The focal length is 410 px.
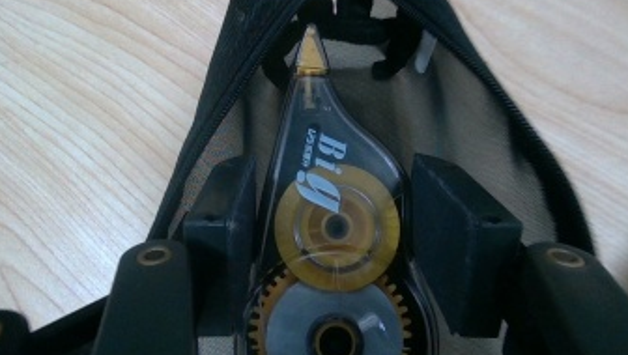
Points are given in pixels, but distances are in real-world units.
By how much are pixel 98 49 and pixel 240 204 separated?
16.4 cm

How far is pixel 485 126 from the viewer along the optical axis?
0.17 meters

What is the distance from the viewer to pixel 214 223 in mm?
72

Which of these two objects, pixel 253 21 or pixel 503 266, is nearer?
pixel 503 266

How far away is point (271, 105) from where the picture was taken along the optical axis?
0.18 meters

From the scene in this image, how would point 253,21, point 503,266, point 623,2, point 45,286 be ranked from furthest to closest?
point 623,2 → point 45,286 → point 253,21 → point 503,266

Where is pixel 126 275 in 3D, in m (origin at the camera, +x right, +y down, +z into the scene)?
(-0.029, 0.015, 0.062)

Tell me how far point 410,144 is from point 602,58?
3.73 inches

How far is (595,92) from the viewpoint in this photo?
17.8cm

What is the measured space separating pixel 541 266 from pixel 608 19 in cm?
17.8

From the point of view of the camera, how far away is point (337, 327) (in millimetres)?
86

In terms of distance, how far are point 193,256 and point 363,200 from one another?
39 mm

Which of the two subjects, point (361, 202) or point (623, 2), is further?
point (623, 2)

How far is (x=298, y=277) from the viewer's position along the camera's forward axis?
89 mm

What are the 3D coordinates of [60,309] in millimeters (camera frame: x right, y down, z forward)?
(-102, 53, 158)

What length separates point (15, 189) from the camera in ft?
0.57

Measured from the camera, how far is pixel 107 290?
0.16 meters

